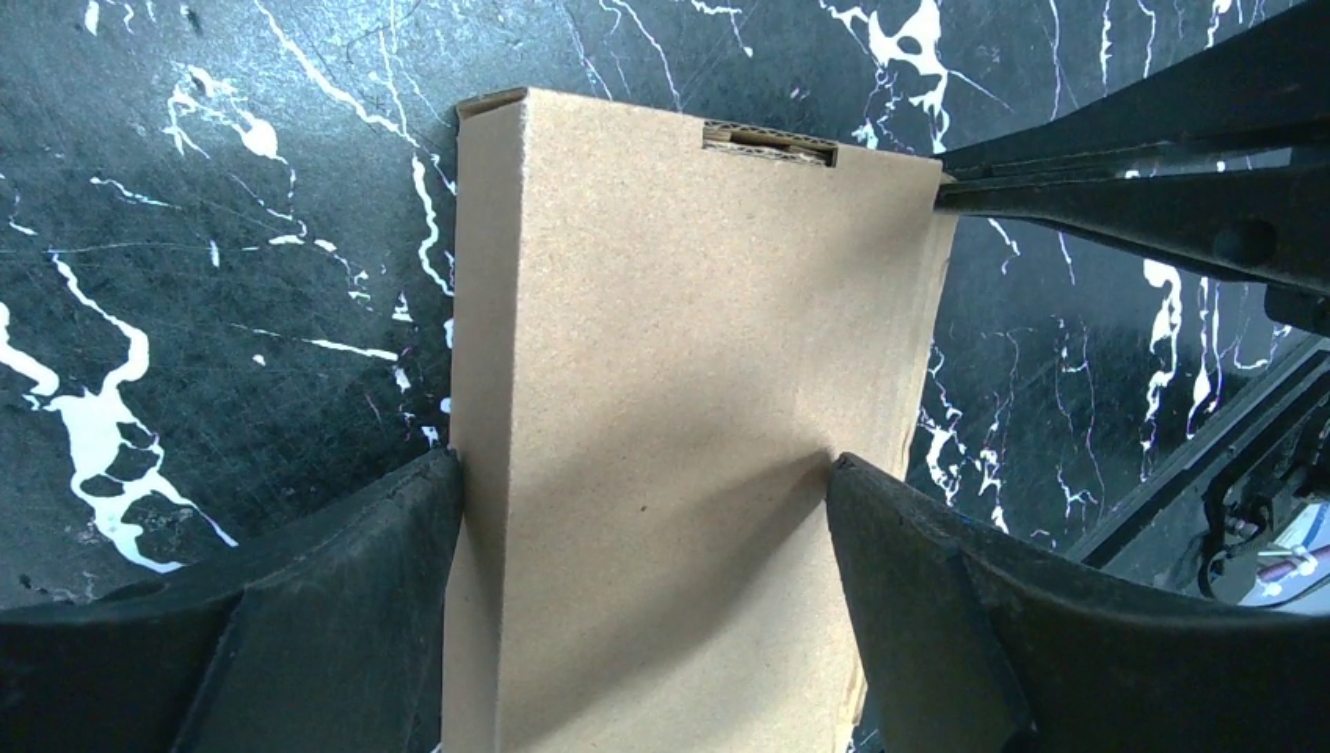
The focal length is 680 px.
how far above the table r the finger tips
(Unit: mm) 31 mm
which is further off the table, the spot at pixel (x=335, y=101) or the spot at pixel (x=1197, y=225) The spot at pixel (x=1197, y=225)
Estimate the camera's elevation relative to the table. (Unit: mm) 154 mm
